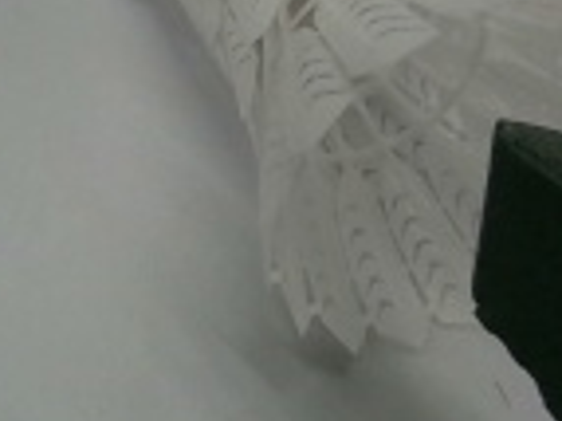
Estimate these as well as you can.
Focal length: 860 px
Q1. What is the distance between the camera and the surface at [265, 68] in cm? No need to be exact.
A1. 11

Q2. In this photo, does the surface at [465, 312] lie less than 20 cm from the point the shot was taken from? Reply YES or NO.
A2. YES

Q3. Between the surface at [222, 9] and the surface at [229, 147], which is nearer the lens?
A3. surface at [222, 9]

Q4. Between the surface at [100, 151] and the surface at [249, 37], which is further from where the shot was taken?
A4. surface at [100, 151]

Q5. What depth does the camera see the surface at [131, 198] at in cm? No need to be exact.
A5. 16

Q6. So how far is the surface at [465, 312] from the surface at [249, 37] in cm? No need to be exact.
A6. 6

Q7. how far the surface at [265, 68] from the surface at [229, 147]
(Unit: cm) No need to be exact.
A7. 5

